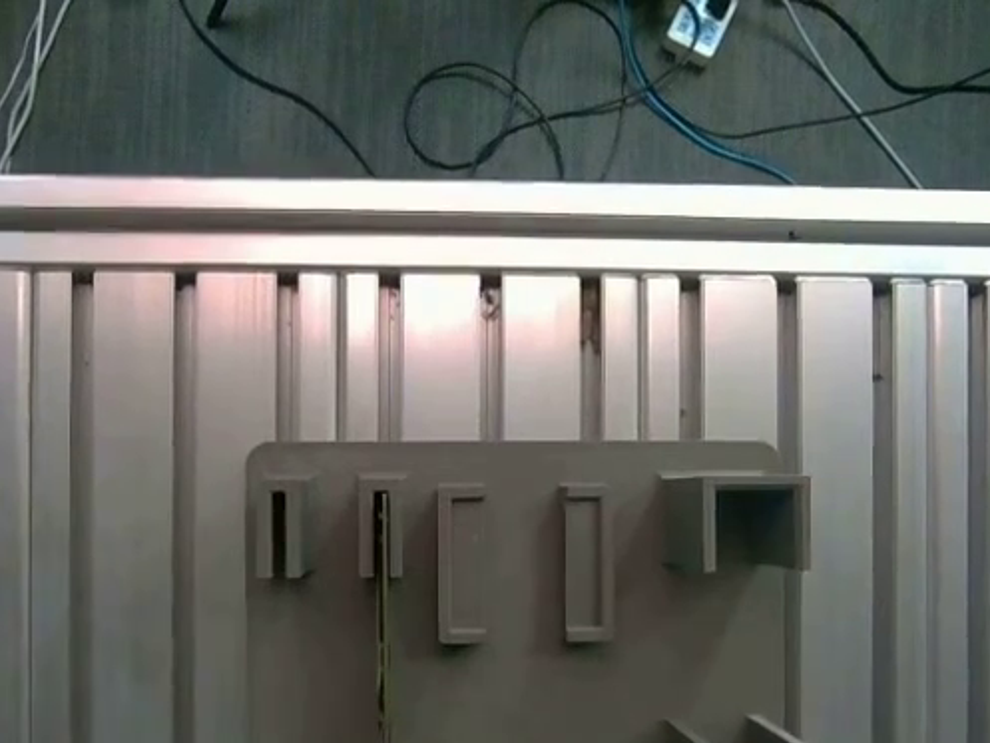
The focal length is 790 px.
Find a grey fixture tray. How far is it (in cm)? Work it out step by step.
Pixel: (590, 606)
Opposite edges: (252, 698), (786, 694)
Size in the image = sqrt((786 - 252)^2 + (698 - 694)^2) = 534 px
Actual size ≈ 20.6 cm
Depth = focal length * actual size / size in the image = 790 * 20.6 / 534 = 30.5 cm
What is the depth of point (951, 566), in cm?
31.6
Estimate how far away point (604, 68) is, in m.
1.15
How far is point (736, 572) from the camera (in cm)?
30.5
